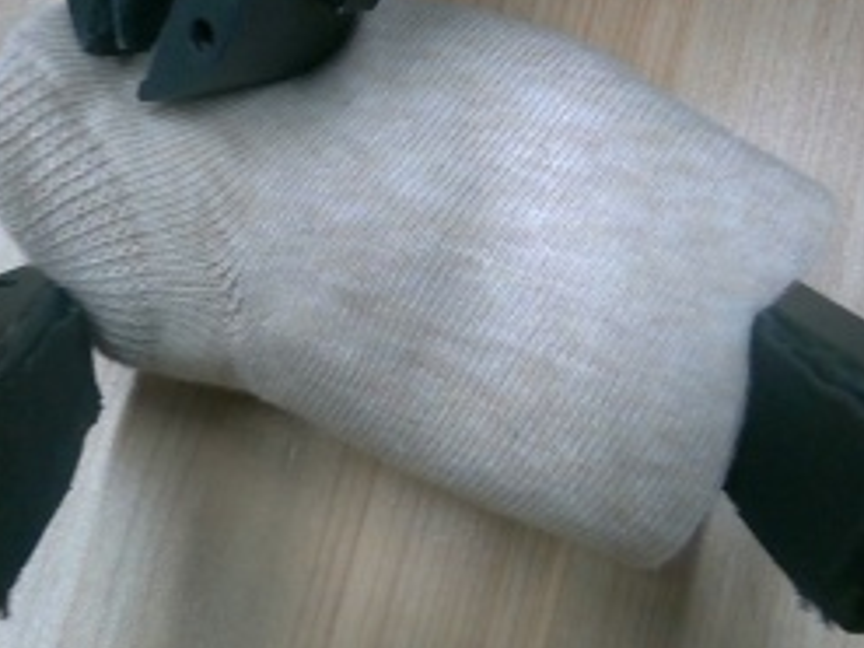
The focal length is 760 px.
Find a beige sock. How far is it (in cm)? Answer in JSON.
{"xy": [445, 243], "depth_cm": 7.4}
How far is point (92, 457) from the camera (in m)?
0.105
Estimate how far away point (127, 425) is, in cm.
10.5
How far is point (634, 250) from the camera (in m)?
0.073
